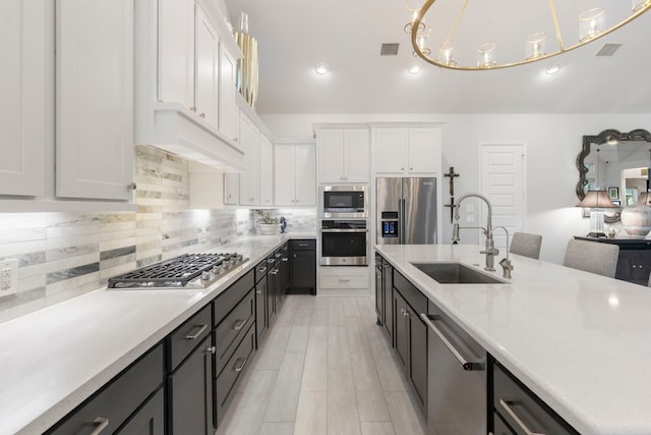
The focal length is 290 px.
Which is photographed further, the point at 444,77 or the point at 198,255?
the point at 444,77

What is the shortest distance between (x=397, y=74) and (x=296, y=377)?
13.3 ft

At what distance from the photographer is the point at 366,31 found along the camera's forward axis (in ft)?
11.7

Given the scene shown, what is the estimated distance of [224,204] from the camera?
98.1 inches

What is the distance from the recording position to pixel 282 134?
4953mm

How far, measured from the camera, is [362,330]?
3.06m

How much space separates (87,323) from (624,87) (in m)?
6.96

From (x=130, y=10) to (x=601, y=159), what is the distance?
22.1 ft

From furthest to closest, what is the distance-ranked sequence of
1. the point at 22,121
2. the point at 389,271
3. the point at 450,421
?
the point at 389,271 > the point at 450,421 > the point at 22,121

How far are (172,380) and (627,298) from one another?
1.88 metres

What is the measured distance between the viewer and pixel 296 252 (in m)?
4.35

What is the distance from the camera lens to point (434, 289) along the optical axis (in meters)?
1.39

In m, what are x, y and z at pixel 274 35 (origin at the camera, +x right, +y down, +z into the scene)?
(-0.64, -2.28, 3.60)

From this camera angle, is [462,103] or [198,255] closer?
[198,255]

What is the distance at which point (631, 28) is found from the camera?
3.63 m

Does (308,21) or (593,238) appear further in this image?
(593,238)

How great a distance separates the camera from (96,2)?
1.08 m

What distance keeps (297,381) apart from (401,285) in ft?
3.50

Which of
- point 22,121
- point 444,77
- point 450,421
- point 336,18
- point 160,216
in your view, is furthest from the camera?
point 444,77

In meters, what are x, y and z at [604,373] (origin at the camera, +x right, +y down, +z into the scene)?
(0.65, 0.36, 0.67)

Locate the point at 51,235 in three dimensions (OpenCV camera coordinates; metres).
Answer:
(-1.15, 0.08, 1.21)

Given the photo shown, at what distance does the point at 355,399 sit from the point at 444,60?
2.68 meters

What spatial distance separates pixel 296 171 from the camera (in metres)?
4.65
